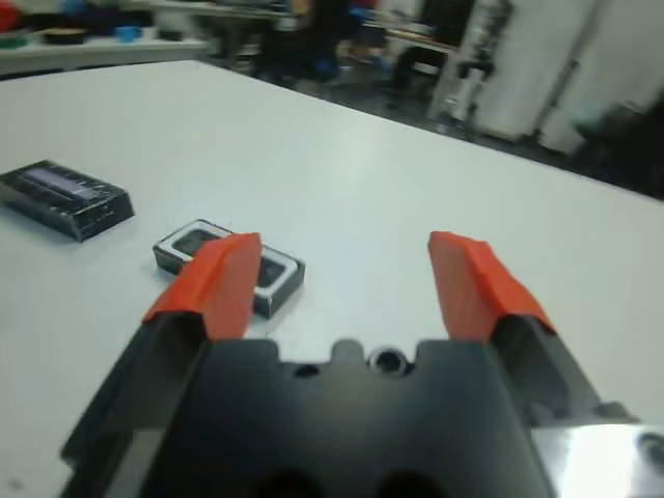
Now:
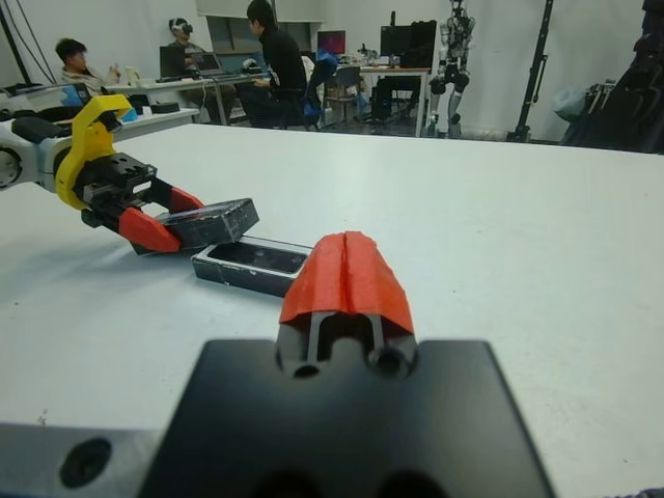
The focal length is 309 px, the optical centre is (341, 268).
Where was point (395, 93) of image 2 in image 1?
[418, 66]
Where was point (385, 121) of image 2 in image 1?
[401, 94]
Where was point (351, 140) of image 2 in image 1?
[360, 121]
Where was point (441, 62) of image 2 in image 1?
[471, 44]
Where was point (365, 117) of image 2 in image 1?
[382, 85]
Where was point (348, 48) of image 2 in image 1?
[382, 5]
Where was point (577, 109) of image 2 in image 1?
[596, 128]
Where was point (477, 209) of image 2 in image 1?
[474, 235]
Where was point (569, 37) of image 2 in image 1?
[604, 49]
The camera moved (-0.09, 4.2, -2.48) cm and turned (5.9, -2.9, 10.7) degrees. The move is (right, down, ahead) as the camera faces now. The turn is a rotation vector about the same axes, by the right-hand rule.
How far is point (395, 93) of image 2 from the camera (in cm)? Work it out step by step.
In image 1: (418, 66)
Lens distortion: small
Corrected for the turn = (418, 66) rotated by (-5.9, 2.9, -10.7) degrees = (395, 95)
Disparity in y = 95 - 93 = 2 px, too small to triangulate
Estimated depth: about 335.2 cm
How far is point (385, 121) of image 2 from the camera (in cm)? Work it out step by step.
In image 1: (401, 94)
Lens distortion: small
Corrected for the turn = (401, 94) rotated by (-5.9, 2.9, -10.7) degrees = (385, 123)
Disparity in y = 123 - 121 = 2 px, too small to triangulate
Estimated depth: about 345.8 cm
